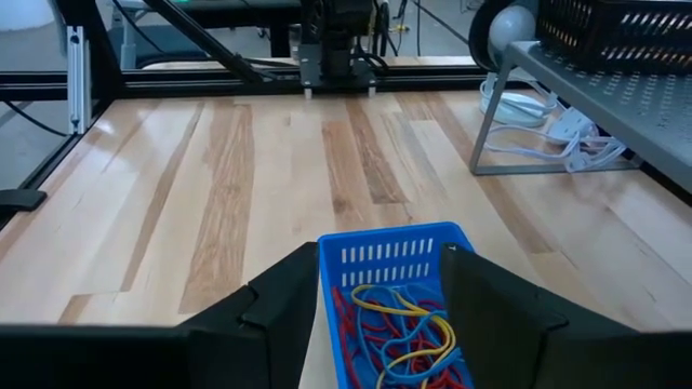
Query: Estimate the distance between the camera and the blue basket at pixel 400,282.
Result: Measured from the camera, the blue basket at pixel 400,282 is 29.5 centimetres away.
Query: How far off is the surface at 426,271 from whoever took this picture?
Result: Relative to the camera, the surface at 426,271 sits at a depth of 29.6 centimetres.
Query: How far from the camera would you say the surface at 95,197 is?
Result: From the viewpoint of this photo, the surface at 95,197 is 37.6 centimetres away.
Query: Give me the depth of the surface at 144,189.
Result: The distance from the camera to the surface at 144,189 comes out to 38.9 centimetres.
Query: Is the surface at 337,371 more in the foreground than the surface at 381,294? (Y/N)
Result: Y
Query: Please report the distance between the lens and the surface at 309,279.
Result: Looking through the camera, the surface at 309,279 is about 8.9 centimetres away.
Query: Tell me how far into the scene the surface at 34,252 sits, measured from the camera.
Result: The distance between the lens and the surface at 34,252 is 31.5 centimetres.
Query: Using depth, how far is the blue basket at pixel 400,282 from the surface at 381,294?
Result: A straight line from the blue basket at pixel 400,282 to the surface at 381,294 would be 2.2 centimetres long.
